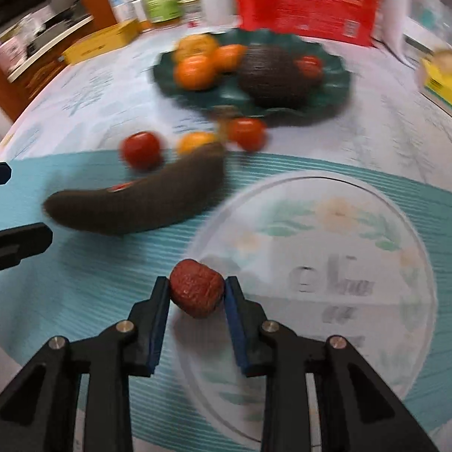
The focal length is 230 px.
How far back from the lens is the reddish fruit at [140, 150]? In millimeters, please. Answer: 169 mm
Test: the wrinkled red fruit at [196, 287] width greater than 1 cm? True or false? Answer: True
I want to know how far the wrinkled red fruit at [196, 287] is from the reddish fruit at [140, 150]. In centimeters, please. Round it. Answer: 12 cm
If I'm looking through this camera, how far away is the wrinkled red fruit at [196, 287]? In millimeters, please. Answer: 105 mm
